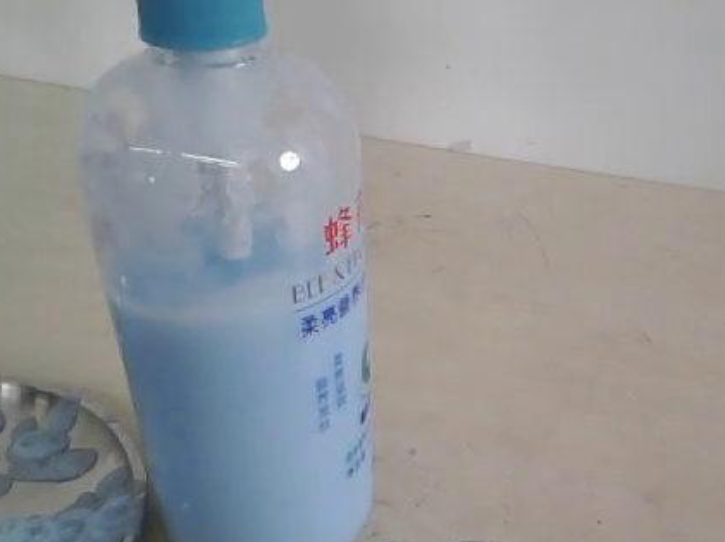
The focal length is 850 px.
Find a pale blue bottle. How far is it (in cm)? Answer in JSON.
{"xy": [223, 147], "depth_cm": 23.3}
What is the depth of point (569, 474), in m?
0.365
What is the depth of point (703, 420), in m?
0.395
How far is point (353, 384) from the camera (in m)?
0.291
